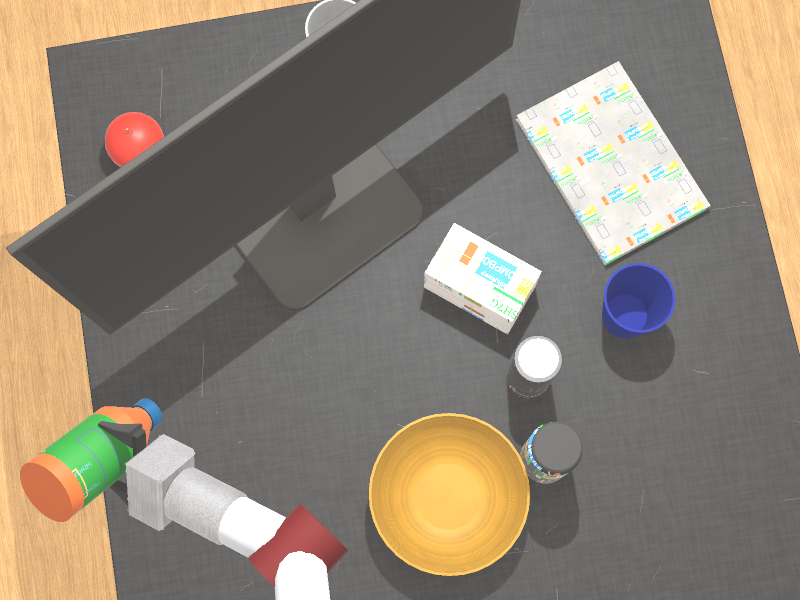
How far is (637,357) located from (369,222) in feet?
1.22

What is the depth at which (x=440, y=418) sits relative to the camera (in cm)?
147.5

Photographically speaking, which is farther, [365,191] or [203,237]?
[365,191]

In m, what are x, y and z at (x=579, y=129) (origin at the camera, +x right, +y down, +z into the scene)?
(0.228, -0.216, 1.590)

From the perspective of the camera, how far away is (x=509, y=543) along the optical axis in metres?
1.44

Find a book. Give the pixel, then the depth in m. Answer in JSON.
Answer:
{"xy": [612, 163], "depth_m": 1.579}

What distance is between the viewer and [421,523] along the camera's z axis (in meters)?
1.50

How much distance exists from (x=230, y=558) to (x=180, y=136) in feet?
1.97

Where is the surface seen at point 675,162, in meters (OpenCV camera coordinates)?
(0.347, -0.173, 1.579)

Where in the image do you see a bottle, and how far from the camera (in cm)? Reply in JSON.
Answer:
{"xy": [83, 461], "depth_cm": 112.0}

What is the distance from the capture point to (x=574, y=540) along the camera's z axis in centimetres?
149.4

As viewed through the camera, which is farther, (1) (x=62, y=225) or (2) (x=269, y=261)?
(2) (x=269, y=261)

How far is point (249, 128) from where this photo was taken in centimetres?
118.5

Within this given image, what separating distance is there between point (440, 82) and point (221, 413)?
47.9 cm

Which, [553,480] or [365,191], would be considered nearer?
[553,480]

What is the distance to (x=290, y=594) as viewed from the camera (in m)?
1.02

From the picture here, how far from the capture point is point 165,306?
1.56m

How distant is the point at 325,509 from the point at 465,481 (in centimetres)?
17.2

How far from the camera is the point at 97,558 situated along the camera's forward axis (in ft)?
7.31
